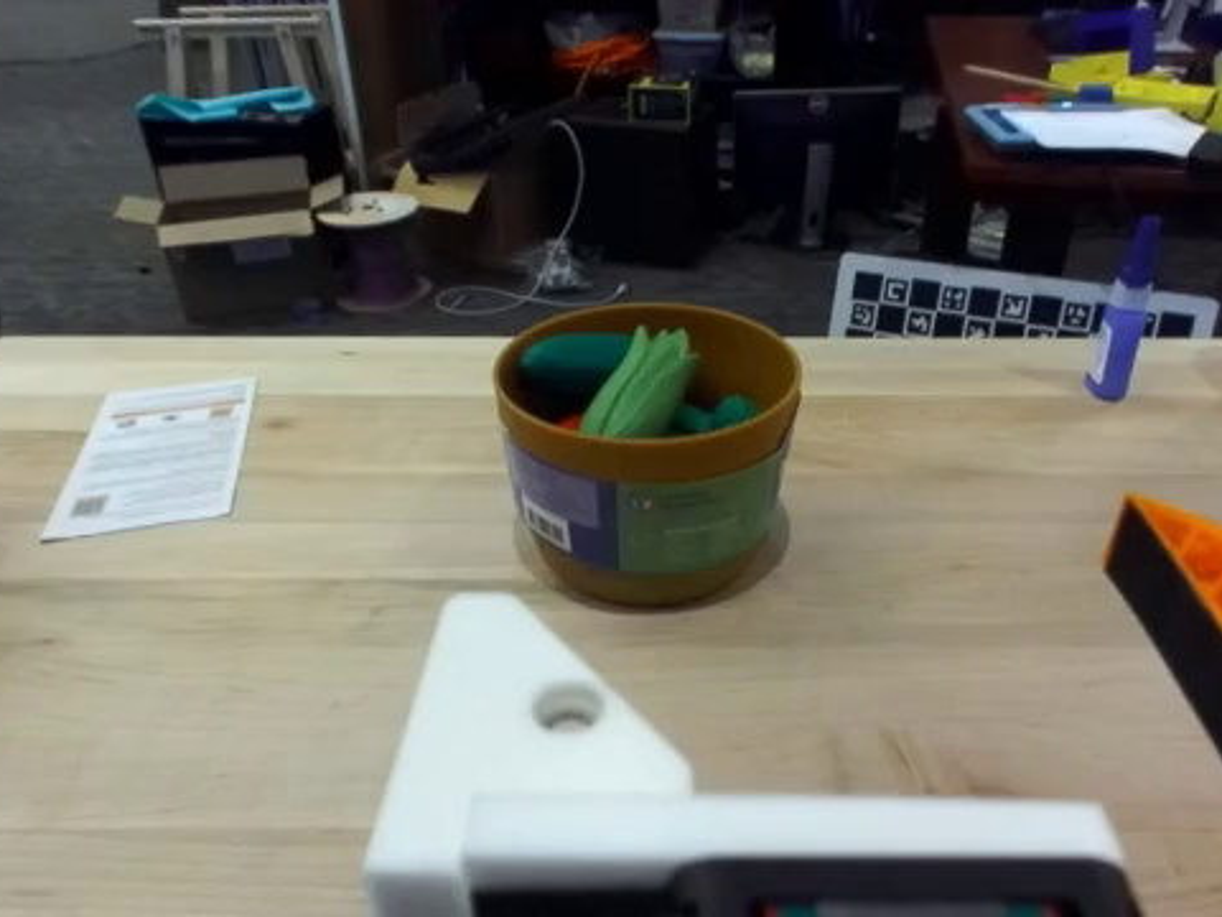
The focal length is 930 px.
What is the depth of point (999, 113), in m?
1.560
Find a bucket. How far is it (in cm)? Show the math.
Pixel: (647, 510)
Endpoints: (507, 454), (785, 454)
Apparent span = 785 - 507 = 278 px
True span: about 12.4 cm
Depth = focal length * true span / apparent span = 930 * 12.4 / 278 = 41.5 cm
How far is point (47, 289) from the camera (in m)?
3.084
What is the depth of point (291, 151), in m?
3.040
